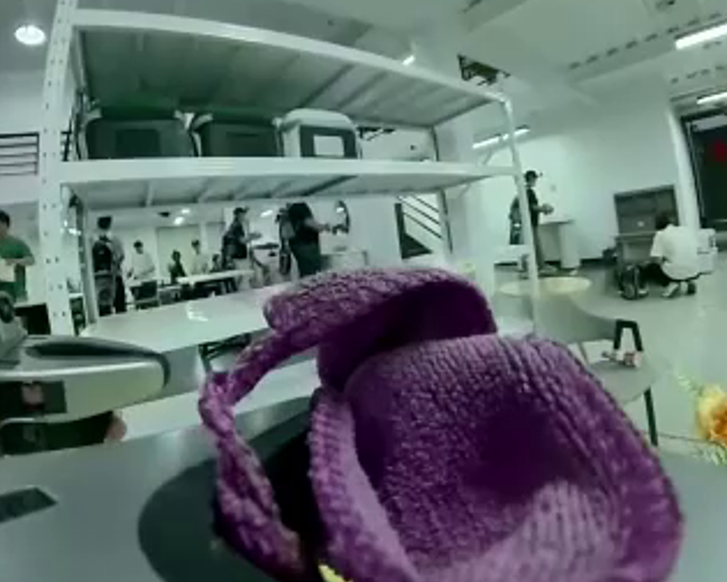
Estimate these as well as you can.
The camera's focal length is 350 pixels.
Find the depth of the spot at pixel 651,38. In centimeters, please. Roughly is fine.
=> 236 centimeters
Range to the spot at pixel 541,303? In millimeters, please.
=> 1595 millimeters
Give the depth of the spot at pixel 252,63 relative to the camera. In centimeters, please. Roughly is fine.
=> 104 centimeters
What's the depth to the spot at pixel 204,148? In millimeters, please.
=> 975 millimeters
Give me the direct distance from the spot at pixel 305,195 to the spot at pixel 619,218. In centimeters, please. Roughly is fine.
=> 459 centimeters
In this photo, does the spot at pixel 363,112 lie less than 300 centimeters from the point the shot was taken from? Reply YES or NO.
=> YES
